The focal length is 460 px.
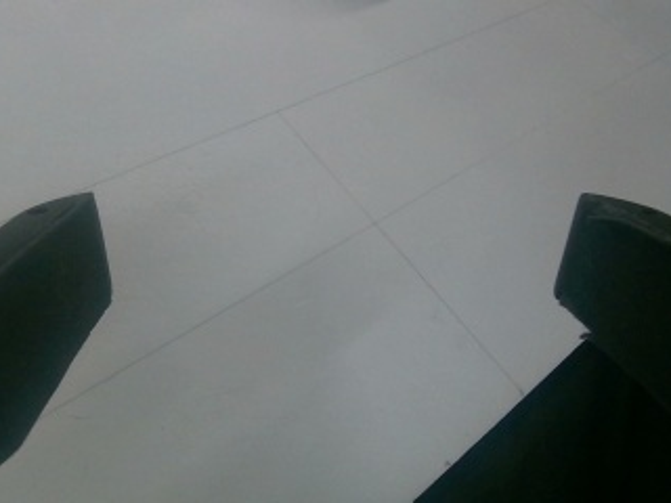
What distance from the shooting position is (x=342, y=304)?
216mm

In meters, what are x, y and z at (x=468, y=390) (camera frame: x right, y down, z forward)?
(0.059, 0.062, 0.207)

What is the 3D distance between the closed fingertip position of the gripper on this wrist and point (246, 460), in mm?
113

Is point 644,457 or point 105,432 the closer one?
point 105,432

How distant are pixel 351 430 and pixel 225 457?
52 mm

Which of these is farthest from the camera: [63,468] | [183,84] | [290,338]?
[183,84]

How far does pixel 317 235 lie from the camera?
233 mm

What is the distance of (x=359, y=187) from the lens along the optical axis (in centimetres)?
25.4

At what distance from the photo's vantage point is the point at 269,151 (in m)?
0.254

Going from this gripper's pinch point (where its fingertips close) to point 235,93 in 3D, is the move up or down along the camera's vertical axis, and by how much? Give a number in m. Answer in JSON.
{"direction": "up", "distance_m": 0.091}

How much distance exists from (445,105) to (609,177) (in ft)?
0.366

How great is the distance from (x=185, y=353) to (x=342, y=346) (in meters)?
0.069

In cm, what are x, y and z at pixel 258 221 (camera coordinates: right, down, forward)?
(-3.9, -1.5, 23.0)

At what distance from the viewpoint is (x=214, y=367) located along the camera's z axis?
0.621 feet

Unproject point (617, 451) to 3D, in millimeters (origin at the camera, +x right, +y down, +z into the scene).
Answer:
(125, 89, 210)

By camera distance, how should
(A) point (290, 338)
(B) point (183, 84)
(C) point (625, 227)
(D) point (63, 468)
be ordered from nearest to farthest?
(C) point (625, 227) < (D) point (63, 468) < (A) point (290, 338) < (B) point (183, 84)

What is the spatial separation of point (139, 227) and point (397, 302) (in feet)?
0.427

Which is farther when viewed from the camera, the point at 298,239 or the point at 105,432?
the point at 298,239

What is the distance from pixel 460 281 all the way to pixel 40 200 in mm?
212

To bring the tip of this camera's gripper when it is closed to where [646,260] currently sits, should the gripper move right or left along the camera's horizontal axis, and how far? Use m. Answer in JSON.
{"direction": "right", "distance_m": 0.052}

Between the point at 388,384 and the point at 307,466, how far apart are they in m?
0.049

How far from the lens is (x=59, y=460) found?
0.161 metres

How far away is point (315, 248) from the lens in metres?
0.229

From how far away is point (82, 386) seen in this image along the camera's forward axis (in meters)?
0.175

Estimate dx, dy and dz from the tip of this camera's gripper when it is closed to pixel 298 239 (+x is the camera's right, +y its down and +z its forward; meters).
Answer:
(-0.016, -0.001, 0.121)

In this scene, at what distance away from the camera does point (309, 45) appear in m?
0.307

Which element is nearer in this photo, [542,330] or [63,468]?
[63,468]
